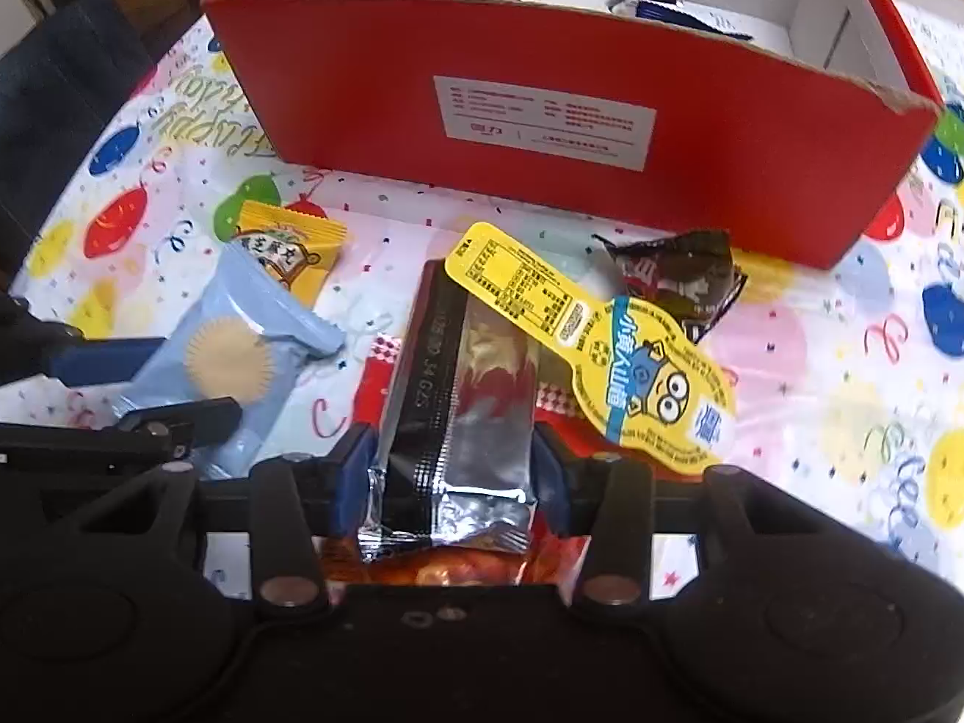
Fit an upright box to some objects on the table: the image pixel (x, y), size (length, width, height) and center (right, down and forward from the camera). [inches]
dark brown candy wrapper: [694, 277], [2.1, 0.9, 1.9], [2.6, -1.1, 7.5] in

